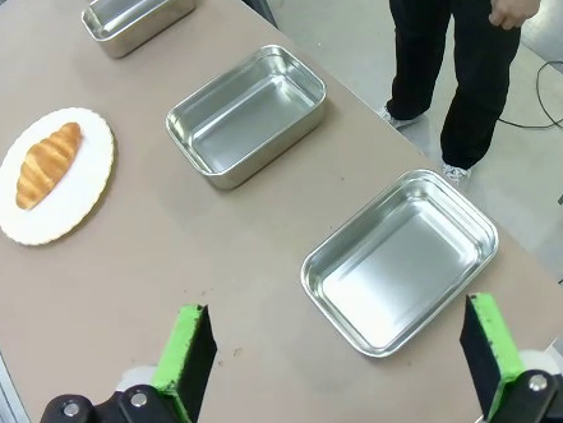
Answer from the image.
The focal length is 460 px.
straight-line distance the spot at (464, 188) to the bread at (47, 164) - 125.0 cm
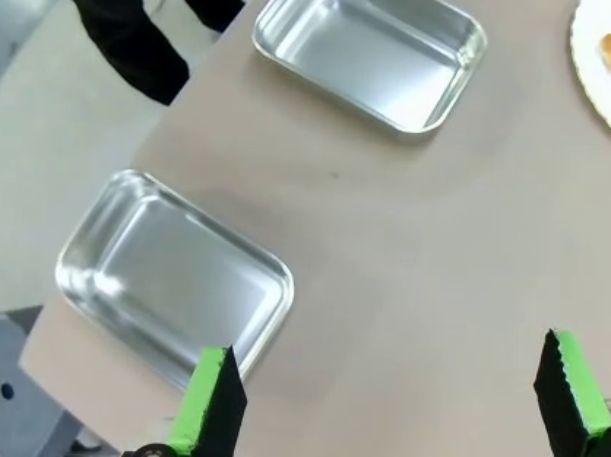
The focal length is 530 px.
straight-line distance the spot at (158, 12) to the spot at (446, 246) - 141.4 cm
